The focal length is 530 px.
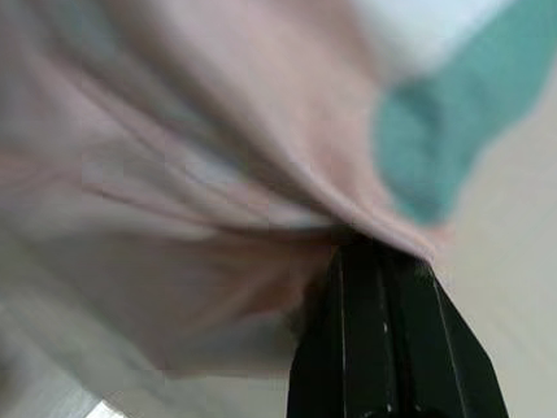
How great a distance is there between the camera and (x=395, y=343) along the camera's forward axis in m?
0.075

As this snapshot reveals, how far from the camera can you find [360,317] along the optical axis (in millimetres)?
77

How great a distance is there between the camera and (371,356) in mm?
72

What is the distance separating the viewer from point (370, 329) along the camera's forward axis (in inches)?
2.98

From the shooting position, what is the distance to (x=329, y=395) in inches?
2.75
